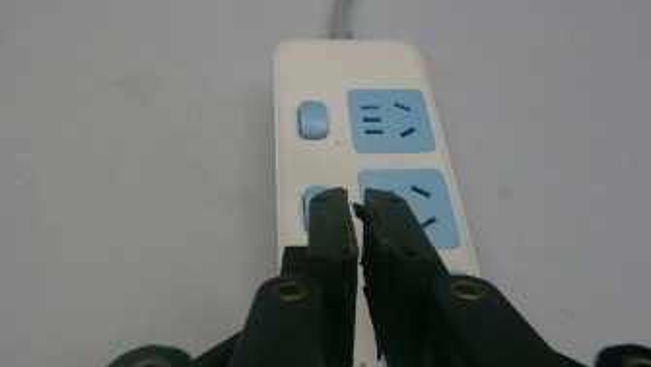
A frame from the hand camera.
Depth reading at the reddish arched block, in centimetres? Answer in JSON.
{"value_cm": null}
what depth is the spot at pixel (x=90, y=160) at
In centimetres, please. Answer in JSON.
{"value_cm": 19.0}
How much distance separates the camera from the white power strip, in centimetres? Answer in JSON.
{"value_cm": 17.5}
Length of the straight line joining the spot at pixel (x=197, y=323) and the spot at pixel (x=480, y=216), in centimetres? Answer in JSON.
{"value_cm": 13.0}
